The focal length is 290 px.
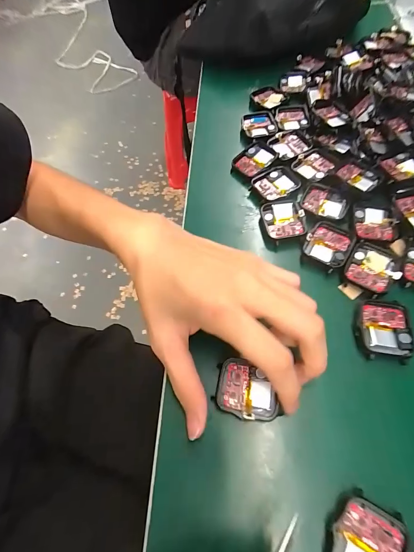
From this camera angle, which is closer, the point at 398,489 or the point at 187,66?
the point at 398,489

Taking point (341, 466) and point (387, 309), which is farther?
point (387, 309)

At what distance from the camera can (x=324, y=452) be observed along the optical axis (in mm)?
200

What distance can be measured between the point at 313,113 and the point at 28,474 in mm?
510

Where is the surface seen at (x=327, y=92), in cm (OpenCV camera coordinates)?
(14.4, -22.0, 34.6)

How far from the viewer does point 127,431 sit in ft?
1.176

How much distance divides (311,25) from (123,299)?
927 millimetres

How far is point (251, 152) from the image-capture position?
314 mm

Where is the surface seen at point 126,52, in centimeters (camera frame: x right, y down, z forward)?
(-49.8, -138.4, 179.4)

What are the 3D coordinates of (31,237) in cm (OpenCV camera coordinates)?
(-73.7, -16.2, 121.4)

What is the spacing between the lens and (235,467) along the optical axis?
199 millimetres

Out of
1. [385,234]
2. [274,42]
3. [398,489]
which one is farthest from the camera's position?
[274,42]

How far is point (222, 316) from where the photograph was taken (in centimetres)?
17.4

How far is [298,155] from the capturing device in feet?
1.009

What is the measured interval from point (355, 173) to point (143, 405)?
1.192 feet

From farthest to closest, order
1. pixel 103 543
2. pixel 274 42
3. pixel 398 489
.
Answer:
pixel 274 42 > pixel 103 543 > pixel 398 489

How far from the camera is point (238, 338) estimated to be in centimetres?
17.5

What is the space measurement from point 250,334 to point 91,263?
3.608 feet

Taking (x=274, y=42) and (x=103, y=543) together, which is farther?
(x=274, y=42)

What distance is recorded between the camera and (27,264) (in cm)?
116.8

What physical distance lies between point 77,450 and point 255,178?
36.7 centimetres

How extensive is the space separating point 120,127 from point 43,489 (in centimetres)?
171.8

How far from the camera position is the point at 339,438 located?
203mm
